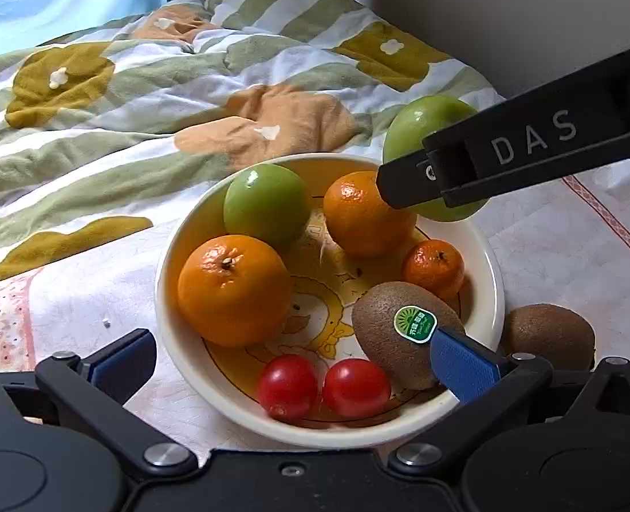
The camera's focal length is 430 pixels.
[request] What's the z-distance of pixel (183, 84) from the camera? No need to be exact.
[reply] That's 67 cm.
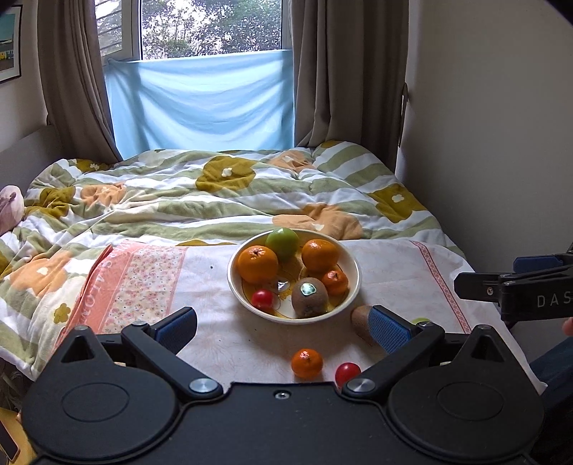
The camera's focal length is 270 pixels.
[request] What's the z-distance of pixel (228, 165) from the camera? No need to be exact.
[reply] That's 107 cm.
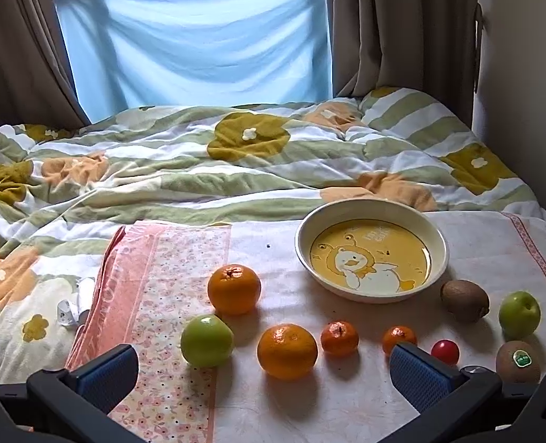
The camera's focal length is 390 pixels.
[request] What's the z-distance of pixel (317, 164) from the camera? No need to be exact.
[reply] That's 103 cm.
